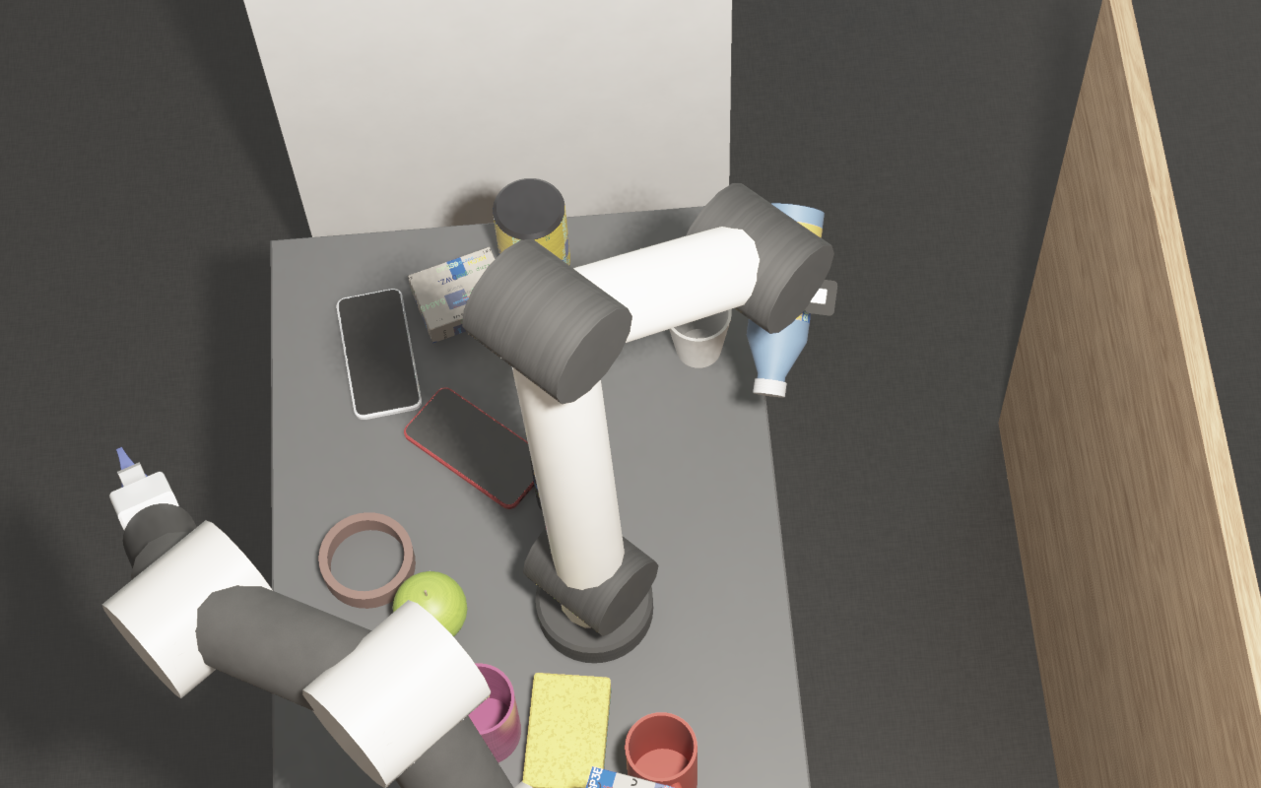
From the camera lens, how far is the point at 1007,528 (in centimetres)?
296.3

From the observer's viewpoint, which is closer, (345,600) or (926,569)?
(345,600)

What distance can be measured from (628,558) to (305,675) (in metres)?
0.412

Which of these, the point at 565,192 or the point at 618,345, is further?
the point at 565,192

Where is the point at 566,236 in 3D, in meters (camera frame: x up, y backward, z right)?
(0.162, -2.402, -0.066)

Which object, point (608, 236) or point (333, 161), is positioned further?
point (333, 161)

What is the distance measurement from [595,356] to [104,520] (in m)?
1.452

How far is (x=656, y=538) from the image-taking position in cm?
230.9

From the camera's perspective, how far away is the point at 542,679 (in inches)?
87.14

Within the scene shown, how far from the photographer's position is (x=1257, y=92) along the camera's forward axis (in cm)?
325.9

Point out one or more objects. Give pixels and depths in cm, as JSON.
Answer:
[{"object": "phone", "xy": [378, 354], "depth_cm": 240.5}]

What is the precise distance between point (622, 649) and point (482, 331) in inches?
23.43

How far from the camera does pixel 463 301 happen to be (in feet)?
7.896

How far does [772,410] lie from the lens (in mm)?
3051

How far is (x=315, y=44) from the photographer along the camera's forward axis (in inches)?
101.52

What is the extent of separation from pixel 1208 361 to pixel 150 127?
176.7cm

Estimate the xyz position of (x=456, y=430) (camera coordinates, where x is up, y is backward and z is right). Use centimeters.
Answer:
(-3.8, -236.1, -17.7)

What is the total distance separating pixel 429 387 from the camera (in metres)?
2.395
